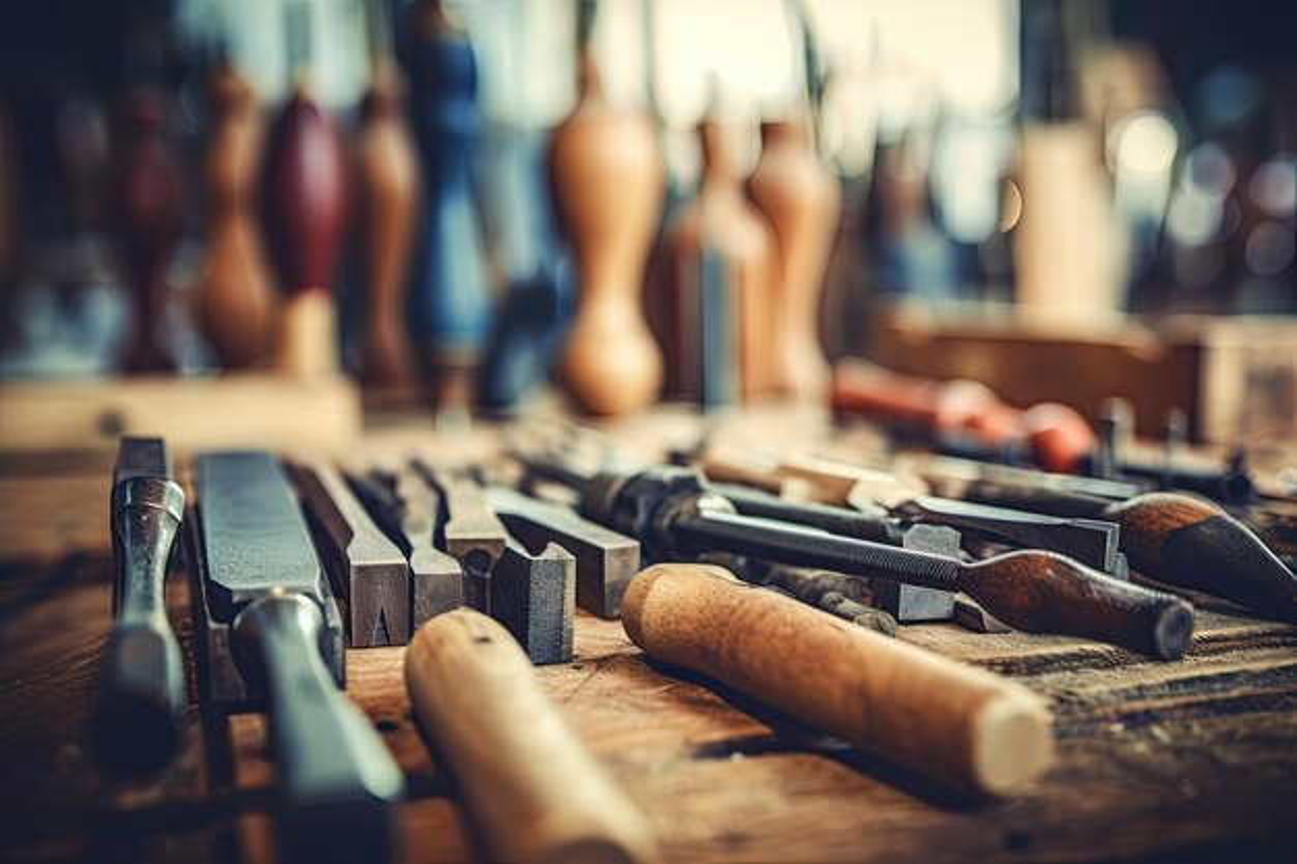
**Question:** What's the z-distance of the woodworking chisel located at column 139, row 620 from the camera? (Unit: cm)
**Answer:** 48.5 cm

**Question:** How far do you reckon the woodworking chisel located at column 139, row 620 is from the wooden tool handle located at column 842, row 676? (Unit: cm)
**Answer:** 18.2 cm

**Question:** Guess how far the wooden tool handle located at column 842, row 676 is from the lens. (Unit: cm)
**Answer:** 48.6 cm

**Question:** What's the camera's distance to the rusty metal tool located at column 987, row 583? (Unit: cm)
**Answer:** 55.9 cm

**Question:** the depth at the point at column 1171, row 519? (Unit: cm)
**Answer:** 61.4 cm

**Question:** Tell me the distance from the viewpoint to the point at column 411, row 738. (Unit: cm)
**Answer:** 51.0 cm

